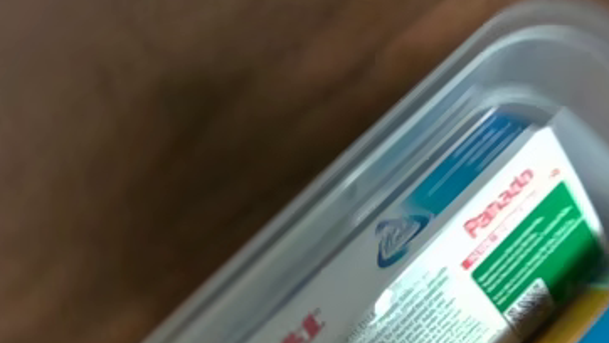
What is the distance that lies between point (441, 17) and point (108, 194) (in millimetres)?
149

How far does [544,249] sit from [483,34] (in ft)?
0.345

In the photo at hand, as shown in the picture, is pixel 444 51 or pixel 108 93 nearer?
pixel 444 51

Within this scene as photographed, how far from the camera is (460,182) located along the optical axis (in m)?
0.141

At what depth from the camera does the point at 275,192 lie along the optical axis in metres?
0.213

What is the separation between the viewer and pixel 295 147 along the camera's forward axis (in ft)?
0.706

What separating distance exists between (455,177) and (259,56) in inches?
4.39

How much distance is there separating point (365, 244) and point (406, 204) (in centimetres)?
1.6

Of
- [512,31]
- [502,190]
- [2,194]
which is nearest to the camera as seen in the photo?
[502,190]

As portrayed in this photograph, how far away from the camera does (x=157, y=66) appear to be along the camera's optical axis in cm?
23.3

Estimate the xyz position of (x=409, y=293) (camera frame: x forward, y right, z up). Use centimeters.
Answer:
(13.6, 2.7, -3.1)

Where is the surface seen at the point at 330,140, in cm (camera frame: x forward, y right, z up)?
(21.3, 1.1, 1.2)

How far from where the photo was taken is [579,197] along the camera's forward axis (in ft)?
0.444

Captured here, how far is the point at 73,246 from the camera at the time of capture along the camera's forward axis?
0.224 meters

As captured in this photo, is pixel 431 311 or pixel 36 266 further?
pixel 36 266

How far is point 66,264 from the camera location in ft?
0.732

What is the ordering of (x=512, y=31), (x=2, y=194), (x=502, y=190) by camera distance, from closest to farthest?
(x=502, y=190)
(x=512, y=31)
(x=2, y=194)

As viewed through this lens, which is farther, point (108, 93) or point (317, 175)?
point (108, 93)

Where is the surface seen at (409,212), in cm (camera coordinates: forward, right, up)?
(14.5, 2.9, -1.1)

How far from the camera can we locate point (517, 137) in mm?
138

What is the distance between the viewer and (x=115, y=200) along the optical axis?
0.225 meters

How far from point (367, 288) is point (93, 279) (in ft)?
0.414

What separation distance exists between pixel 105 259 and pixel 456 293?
0.469 ft
